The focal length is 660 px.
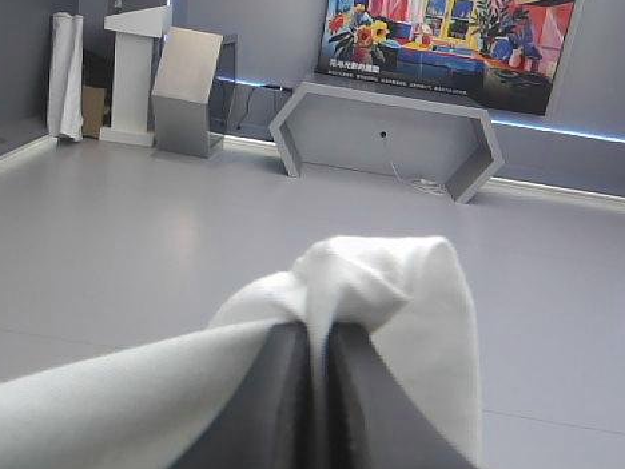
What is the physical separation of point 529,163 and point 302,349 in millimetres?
6033

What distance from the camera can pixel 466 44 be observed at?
5.62 metres

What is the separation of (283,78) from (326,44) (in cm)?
48.1

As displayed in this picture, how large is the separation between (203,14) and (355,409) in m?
6.08

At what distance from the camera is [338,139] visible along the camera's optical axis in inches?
217.60

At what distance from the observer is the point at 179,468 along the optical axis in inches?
3.00

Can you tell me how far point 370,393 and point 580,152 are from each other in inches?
241.75

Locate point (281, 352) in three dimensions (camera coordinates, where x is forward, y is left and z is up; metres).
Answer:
(0.106, 0.005, -0.019)

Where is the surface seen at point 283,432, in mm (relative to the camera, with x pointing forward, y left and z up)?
(86, 4, -25)

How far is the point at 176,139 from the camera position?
5.14 m

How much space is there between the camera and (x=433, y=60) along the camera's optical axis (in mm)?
5704

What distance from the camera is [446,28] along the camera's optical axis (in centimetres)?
559.7

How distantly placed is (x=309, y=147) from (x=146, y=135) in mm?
1354

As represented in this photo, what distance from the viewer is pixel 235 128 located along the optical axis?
5986 millimetres

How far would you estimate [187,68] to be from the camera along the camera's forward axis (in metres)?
5.09

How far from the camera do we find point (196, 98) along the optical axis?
4983mm

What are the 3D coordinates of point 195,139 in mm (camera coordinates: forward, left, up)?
(5120, 915, 743)

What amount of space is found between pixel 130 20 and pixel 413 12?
236.9cm
